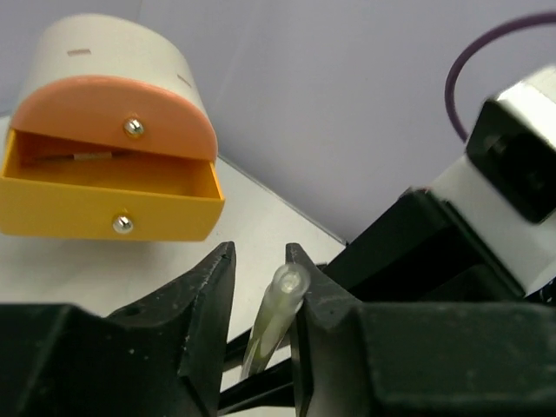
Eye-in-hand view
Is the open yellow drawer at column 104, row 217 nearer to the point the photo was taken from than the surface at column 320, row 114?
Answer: yes
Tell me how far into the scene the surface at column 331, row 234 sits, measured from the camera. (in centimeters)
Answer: 79.7 cm
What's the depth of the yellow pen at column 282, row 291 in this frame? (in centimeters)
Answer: 8.5 cm
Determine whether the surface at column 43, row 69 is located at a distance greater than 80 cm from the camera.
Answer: no
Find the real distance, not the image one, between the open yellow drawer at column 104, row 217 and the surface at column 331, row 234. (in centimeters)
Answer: 54.3 cm
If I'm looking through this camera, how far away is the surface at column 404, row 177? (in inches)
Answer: 26.9 in
